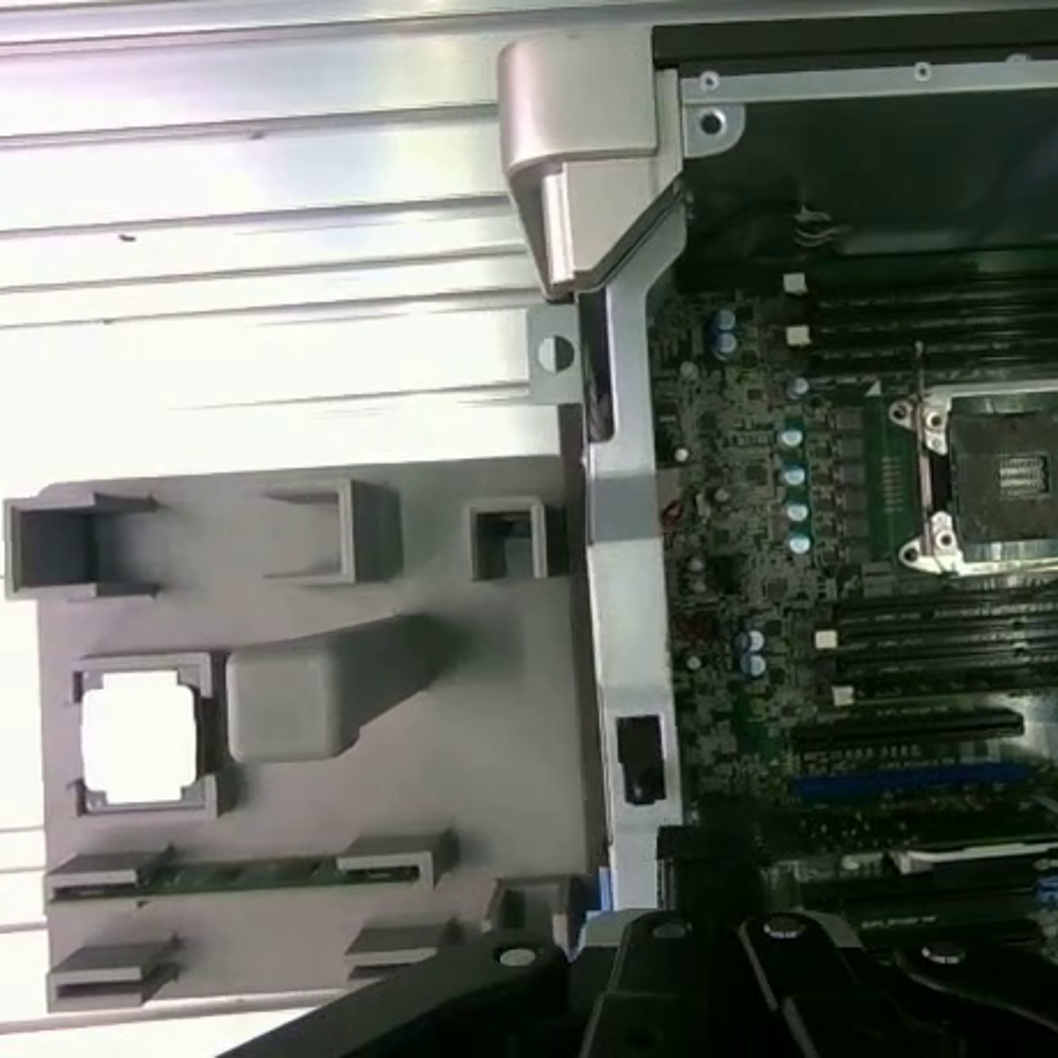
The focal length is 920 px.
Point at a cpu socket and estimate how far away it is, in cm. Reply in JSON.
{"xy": [1022, 492], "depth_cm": 35.8}
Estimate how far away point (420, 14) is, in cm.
38.1
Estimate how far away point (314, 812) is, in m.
0.362
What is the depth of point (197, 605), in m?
0.363
